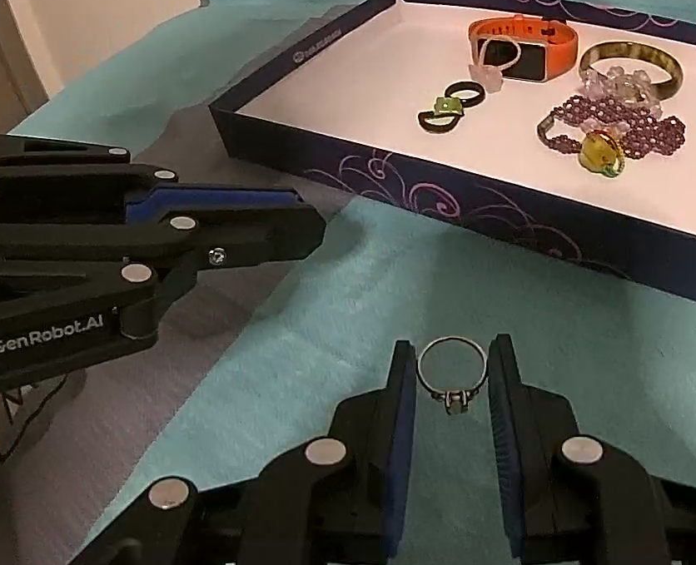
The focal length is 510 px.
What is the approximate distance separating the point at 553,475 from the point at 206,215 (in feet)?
0.37

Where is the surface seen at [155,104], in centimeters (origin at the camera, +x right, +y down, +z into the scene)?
(-15.3, -13.0, 35.6)

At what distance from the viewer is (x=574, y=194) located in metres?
0.20

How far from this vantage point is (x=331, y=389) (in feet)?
0.56

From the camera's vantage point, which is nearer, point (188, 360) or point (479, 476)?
point (479, 476)

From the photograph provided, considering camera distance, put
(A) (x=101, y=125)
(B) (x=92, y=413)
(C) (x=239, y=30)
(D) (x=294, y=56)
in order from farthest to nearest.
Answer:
(C) (x=239, y=30), (A) (x=101, y=125), (D) (x=294, y=56), (B) (x=92, y=413)

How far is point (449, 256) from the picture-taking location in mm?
194

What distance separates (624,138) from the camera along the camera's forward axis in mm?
203

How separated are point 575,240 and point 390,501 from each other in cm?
12.6

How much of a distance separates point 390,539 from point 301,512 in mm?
15

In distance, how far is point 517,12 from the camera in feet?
0.95

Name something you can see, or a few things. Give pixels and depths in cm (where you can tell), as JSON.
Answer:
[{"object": "brown bangle", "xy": [628, 67]}, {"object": "dark blue tray", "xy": [513, 228], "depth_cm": 18.2}, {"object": "silver ring", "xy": [452, 374]}, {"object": "orange watch", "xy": [529, 50], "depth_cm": 24.6}]

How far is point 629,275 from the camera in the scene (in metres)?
0.16

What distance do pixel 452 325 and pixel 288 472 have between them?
0.11 metres

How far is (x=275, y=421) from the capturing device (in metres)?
0.17

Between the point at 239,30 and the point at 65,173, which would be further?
the point at 239,30

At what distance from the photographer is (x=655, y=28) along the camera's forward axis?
23.7 cm

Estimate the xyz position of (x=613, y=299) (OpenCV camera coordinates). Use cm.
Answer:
(9.2, 0.8, 16.2)
